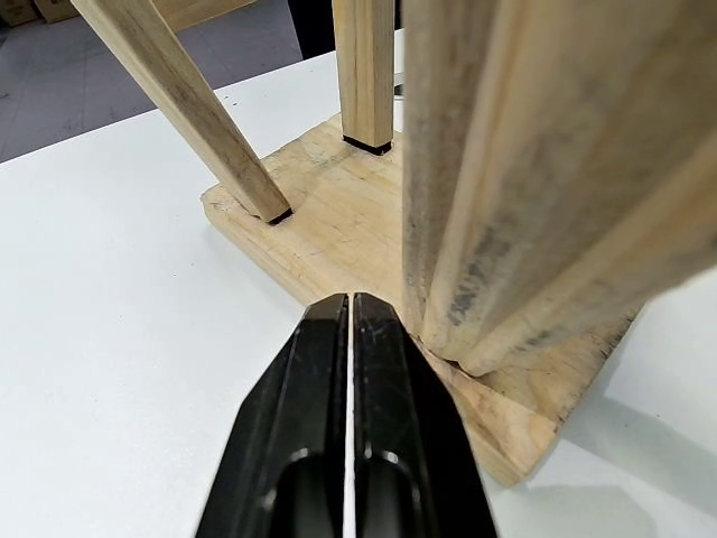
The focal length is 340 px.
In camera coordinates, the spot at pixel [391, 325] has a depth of 7.5 cm.
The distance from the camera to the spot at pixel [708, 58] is 8.0 cm.
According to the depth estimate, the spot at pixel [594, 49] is 8.0 cm from the camera.
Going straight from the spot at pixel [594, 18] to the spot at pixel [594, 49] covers 1.4 cm.
